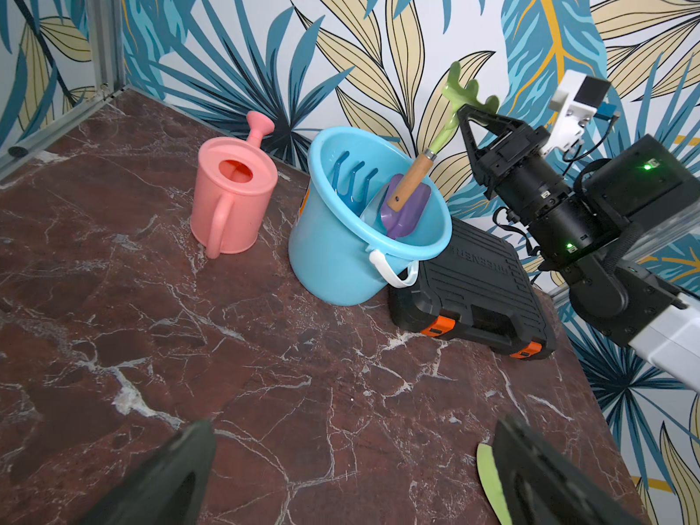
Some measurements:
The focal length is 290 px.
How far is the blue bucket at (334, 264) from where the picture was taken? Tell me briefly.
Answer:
38.3 cm, roughly.
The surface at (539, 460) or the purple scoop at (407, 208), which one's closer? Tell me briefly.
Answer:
the surface at (539, 460)
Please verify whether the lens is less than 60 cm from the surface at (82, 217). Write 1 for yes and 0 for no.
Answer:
1
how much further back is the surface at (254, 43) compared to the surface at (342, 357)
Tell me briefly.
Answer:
Just about 7.2 cm.
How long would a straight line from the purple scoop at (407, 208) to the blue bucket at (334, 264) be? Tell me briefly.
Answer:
Close to 15.3 cm.
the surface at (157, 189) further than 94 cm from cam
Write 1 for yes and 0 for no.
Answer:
0
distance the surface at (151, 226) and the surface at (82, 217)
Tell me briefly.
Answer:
About 7.1 cm apart.
